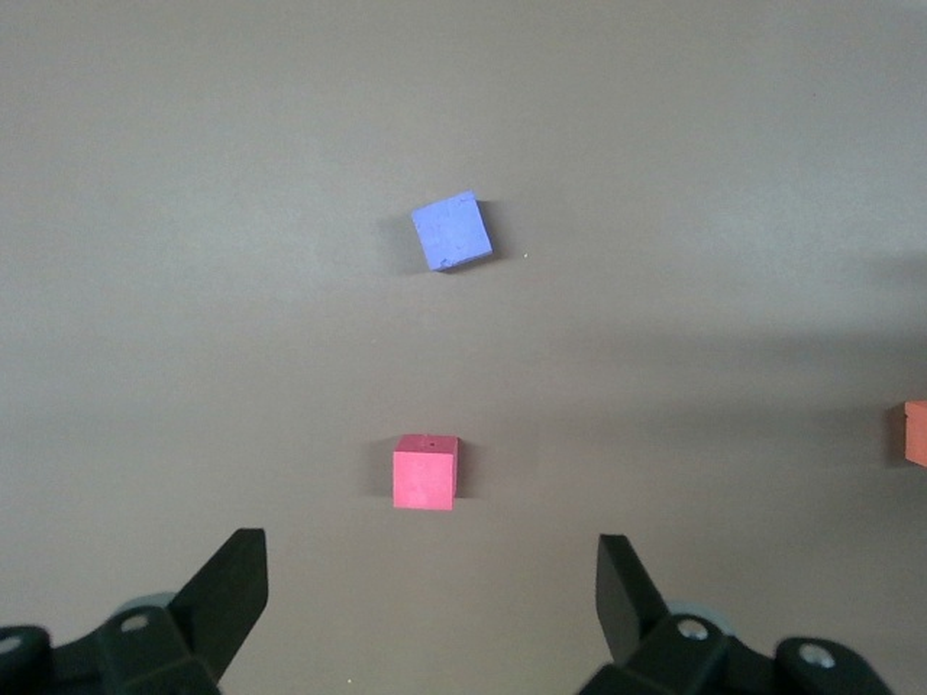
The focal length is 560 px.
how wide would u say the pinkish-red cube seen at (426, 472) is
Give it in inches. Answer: 2.5 in.
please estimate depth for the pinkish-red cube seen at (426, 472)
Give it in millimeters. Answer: 555 mm.
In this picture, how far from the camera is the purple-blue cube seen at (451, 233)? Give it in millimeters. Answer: 519 mm.
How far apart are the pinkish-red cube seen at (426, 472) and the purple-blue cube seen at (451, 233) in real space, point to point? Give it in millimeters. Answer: 233 mm.
